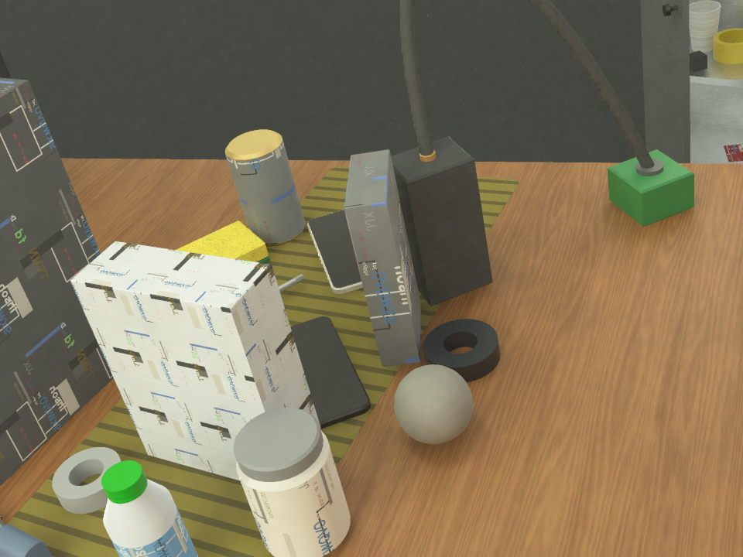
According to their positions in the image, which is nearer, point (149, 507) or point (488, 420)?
point (149, 507)

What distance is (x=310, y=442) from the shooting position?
0.724 metres

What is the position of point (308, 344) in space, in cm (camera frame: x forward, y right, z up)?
(98.1, -6.2, -6.5)

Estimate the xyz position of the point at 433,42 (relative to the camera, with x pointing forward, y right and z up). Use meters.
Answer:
(3.541, 0.219, 0.839)

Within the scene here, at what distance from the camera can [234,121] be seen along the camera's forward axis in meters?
3.314

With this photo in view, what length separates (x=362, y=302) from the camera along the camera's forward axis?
1036 mm

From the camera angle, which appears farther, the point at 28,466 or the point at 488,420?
the point at 28,466

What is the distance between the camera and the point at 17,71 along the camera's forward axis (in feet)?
13.582

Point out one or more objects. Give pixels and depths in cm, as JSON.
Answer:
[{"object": "can", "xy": [265, 186], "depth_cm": 111.1}]

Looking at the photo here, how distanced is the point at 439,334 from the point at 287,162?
30.7 cm

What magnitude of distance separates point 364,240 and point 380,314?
0.268 ft

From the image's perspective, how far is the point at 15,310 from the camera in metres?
0.892

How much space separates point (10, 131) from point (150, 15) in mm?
3767

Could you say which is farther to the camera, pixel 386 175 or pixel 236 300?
pixel 386 175

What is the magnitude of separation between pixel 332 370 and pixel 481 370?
0.143 metres

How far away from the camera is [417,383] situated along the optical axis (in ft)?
2.682

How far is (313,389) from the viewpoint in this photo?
0.924m

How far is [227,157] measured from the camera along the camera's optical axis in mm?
1106
